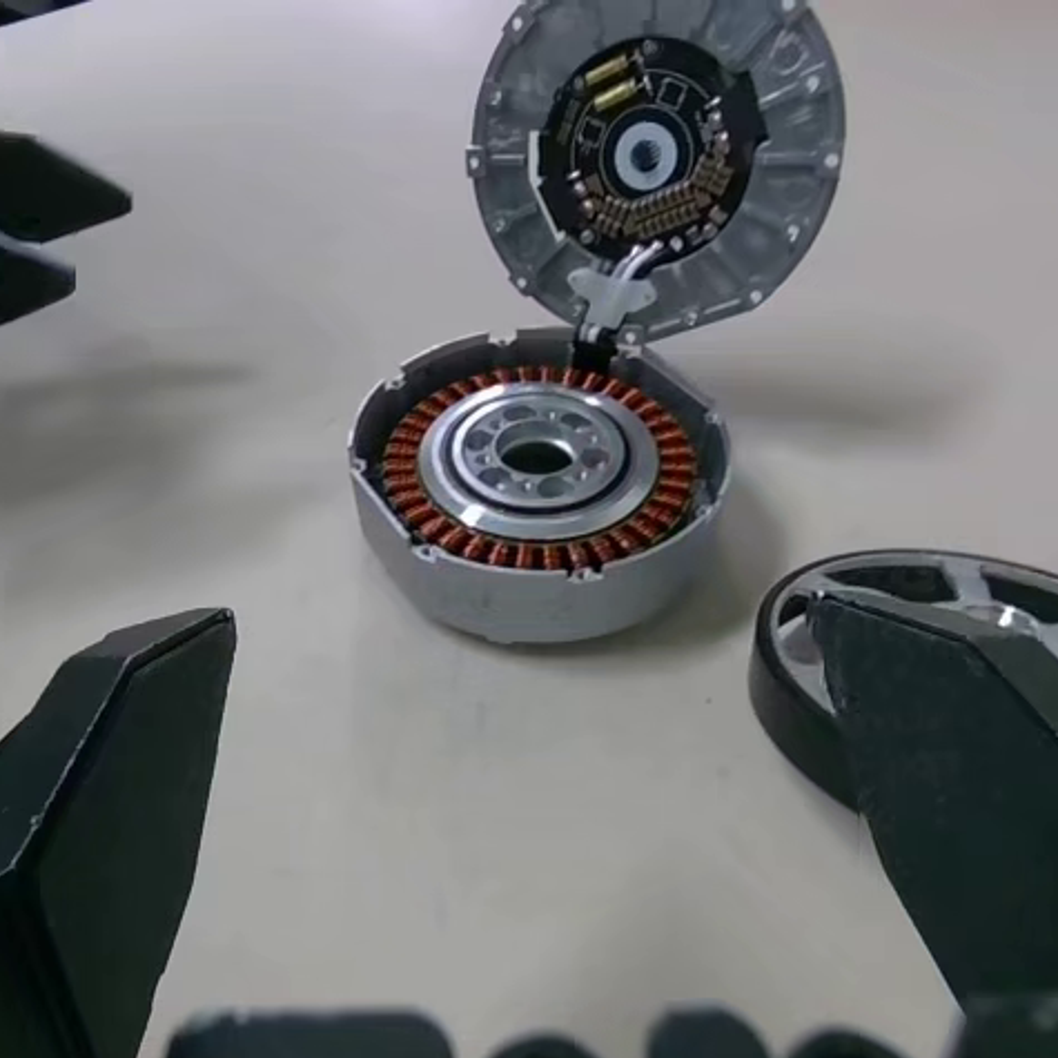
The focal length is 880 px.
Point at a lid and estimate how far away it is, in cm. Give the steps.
Location: (658, 150)
Edge pixels: (468, 172), (838, 172)
Apparent size = 838 - 468 = 370 px
Real size ≈ 9.1 cm
Depth = focal length * real size / apparent size = 880 * 9.1 / 370 = 21.6 cm
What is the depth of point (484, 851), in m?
0.17
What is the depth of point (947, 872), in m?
0.08
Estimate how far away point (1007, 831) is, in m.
0.07
